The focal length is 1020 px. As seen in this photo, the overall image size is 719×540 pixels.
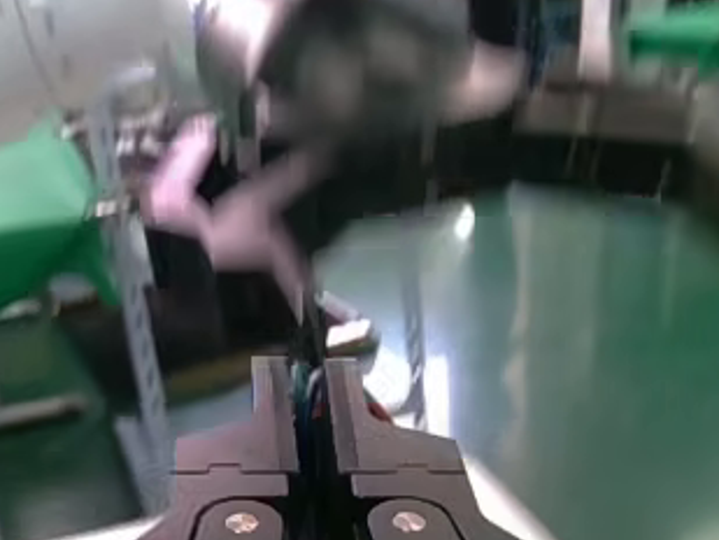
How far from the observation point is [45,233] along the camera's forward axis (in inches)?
55.44

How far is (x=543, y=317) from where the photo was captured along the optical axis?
3.17m

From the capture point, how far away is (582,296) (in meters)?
3.31

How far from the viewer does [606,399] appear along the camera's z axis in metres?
2.67

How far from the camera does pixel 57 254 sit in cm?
142.7

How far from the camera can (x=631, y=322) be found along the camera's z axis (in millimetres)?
3111

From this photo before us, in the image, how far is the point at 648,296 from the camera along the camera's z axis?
3.27 m

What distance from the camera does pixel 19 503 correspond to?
2.33 metres
